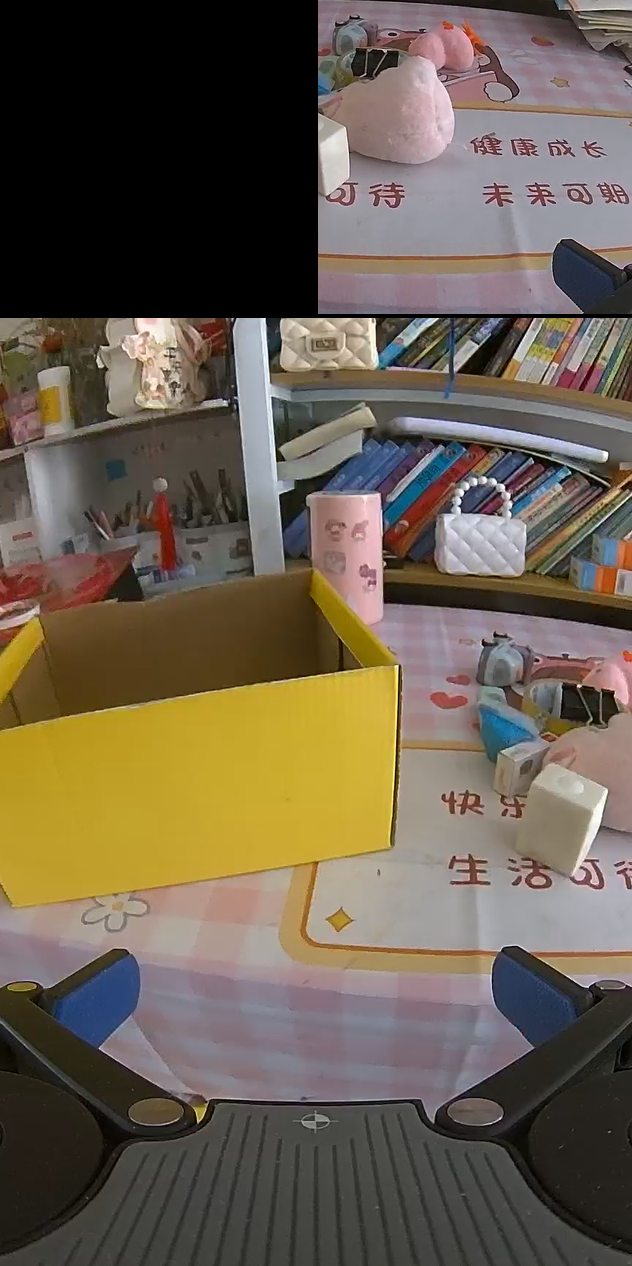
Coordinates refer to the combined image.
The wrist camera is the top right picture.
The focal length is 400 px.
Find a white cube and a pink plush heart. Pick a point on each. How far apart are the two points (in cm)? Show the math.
White cube: pixel (318, 151), depth ≈ 28.0 cm
Pink plush heart: pixel (402, 119), depth ≈ 30.2 cm
Gap across the image ≈ 6.4 cm
Depth gap = 30.2 − 28.0 = 2.2 cm
Straight-line distance = √(gap across the image² + depth gap²) = √(6.4² + 2.2²) = 6.8 cm
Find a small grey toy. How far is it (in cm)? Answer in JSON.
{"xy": [351, 34], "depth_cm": 48.3}
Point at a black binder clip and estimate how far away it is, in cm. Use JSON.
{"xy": [376, 61], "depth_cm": 36.4}
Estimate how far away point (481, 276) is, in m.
0.259
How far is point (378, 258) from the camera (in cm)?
26.6
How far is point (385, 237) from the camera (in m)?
0.281
